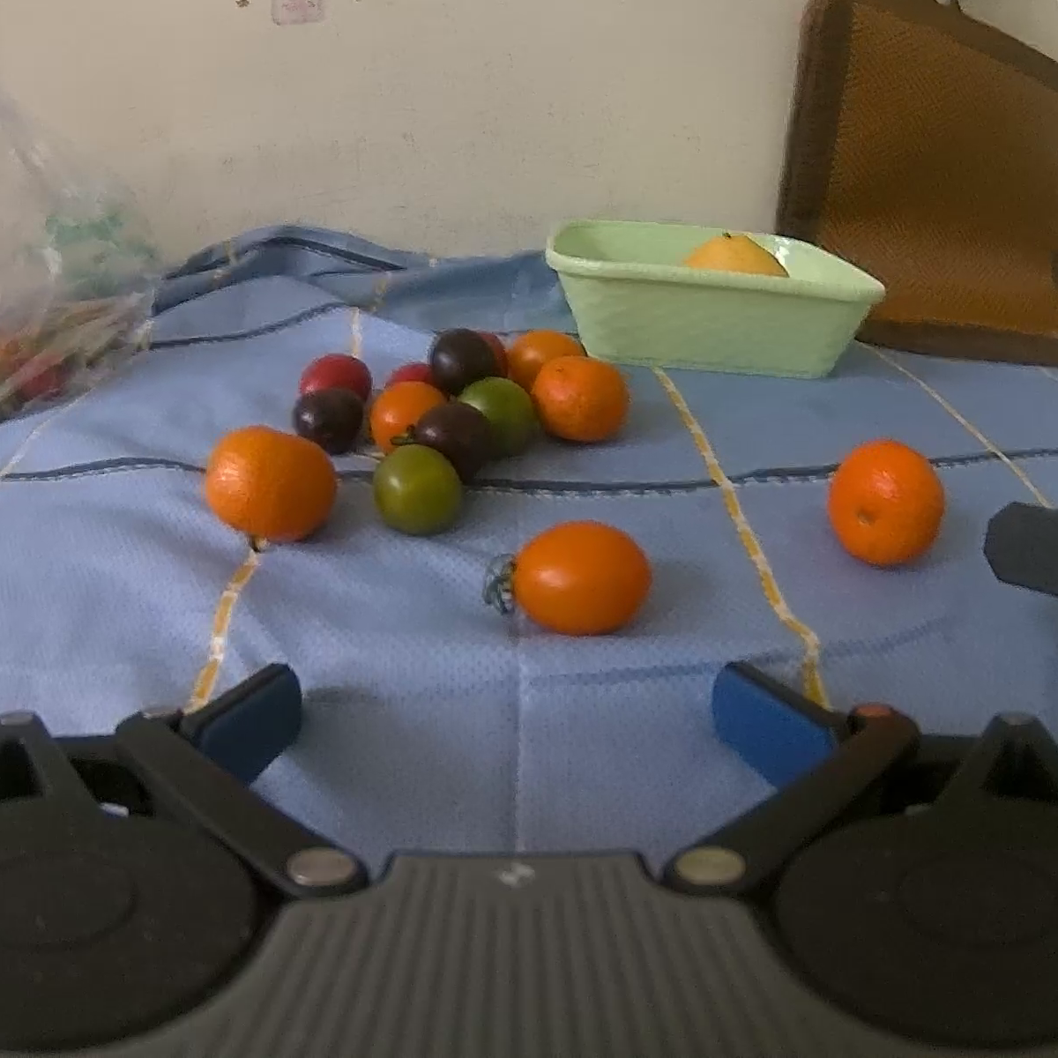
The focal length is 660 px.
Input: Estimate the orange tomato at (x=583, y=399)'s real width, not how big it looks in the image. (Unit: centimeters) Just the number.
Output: 3.5
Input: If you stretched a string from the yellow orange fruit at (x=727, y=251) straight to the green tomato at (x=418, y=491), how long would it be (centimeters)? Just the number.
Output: 20.9
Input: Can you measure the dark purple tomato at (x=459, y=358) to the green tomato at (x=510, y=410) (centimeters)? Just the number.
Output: 3.0
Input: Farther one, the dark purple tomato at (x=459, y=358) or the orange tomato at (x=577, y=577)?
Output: dark purple tomato
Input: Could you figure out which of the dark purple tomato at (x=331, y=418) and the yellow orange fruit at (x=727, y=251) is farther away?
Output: yellow orange fruit
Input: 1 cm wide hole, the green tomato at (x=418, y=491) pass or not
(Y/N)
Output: N
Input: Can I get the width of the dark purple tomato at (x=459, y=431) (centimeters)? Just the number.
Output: 2.6
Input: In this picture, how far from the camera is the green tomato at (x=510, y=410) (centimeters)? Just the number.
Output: 22.9
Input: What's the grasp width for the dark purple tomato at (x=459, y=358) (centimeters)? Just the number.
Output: 2.5
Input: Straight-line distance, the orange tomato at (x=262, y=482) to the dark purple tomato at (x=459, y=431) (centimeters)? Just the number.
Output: 6.4
